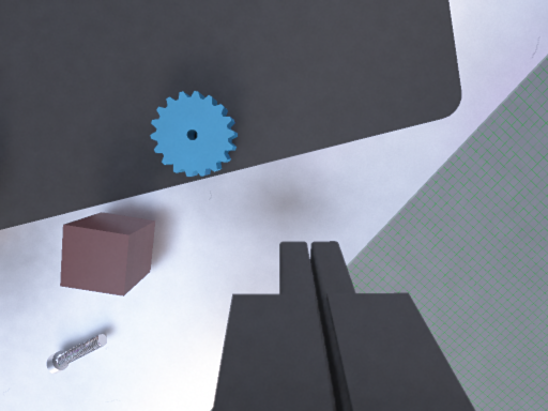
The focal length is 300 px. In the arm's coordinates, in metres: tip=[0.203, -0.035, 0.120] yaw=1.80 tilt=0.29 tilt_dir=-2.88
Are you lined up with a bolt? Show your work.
Bolt: at (77, 351)
Spot straight below the gripper: (293, 212)
Error right in the picture ≈ -0.137 m
Error up in the picture ≈ -0.088 m
Picture right, in the arm's axes = (cos(yaw), sin(yaw)) = (cos(1.80), sin(1.80)) = (-0.227, 0.974)
Picture up, in the arm's axes = (-sin(yaw), cos(yaw)) = (-0.974, -0.227)
Move = error right × picture right + error up × picture up = -0.137 × (-0.227, 0.974) + (-0.088) × (-0.974, -0.227) = (0.117, -0.113) m
Goal = tip + move = (0.203, -0.035) + (0.117, -0.113) = (0.320, -0.148) m
Distance to move = √(0.117² + (-0.113)²) = 0.163 m
Lined up (within 0.02 m)? 0.163 ≥ 0.02, so no
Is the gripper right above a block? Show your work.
Block: at (106, 253)
Spot straight below the gripper: (293, 212)
Error right in the picture ≈ -0.098 m
Error up in the picture ≈ -0.015 m
Picture right, in the arm's axes = (cos(yaw), sin(yaw)) = (cos(1.80), sin(1.80)) = (-0.227, 0.974)
Picture up, in the arm's axes = (-sin(yaw), cos(yaw)) = (-0.974, -0.227)
Move = error right × picture right + error up × picture up = -0.098 × (-0.227, 0.974) + (-0.015) × (-0.974, -0.227) = (0.037, -0.092) m
Goal = tip + move = (0.203, -0.035) + (0.037, -0.092) = (0.240, -0.127) m
Distance to move = √(0.037² + (-0.092)²) = 0.099 m
Lined up (within 0.02 m)? 0.099 ≥ 0.02, so no
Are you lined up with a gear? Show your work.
Gear: at (182, 132)
Spot straight below the gripper: (293, 212)
Error right in the picture ≈ -0.061 m
Error up in the picture ≈ 0.047 m
Picture right, in the arm's axes = (cos(yaw), sin(yaw)) = (cos(1.80), sin(1.80)) = (-0.227, 0.974)
Picture up, in the arm's axes = (-sin(yaw), cos(yaw)) = (-0.974, -0.227)
Move = error right × picture right + error up × picture up = -0.061 × (-0.227, 0.974) + 0.047 × (-0.974, -0.227) = (-0.032, -0.070) m
Goal = tip + move = (0.203, -0.035) + (-0.032, -0.070) = (0.171, -0.105) m
Distance to move = √((-0.032)² + (-0.070)²) = 0.077 m
Lined up (within 0.02 m)? 0.077 ≥ 0.02, so no
